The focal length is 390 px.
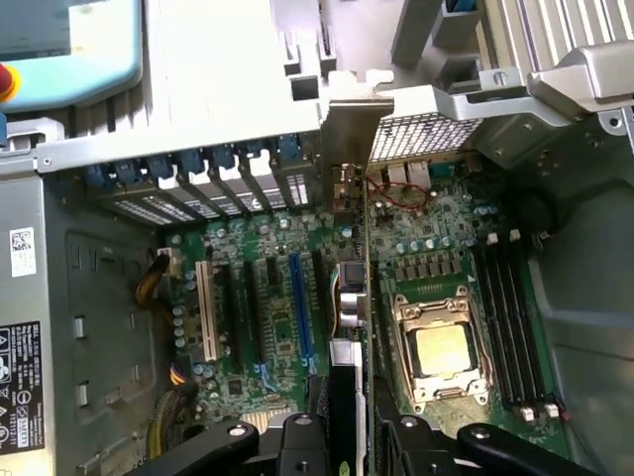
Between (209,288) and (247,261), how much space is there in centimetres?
4.0

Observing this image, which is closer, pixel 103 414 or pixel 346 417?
pixel 346 417

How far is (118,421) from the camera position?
256mm

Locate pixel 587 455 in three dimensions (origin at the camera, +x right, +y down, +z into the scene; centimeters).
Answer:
(21.3, 16.7, 30.3)

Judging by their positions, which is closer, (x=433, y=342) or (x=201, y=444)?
(x=201, y=444)

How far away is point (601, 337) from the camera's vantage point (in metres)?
0.264

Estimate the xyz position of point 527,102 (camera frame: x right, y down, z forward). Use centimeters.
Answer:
(12.5, -8.3, 22.8)

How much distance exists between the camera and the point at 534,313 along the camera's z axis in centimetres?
34.2

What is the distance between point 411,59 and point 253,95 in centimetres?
16.4

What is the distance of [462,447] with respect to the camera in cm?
9.1

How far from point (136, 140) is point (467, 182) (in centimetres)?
28.2

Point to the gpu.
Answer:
(349,297)

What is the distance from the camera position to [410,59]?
0.391m

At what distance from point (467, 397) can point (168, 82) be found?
415 millimetres

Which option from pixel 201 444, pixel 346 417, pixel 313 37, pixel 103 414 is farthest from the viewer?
pixel 313 37

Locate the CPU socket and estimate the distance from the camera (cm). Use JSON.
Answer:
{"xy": [442, 348], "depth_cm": 33.3}

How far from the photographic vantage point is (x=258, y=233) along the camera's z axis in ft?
1.178

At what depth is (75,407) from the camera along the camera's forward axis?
0.216 metres

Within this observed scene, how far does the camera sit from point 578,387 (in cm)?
30.1
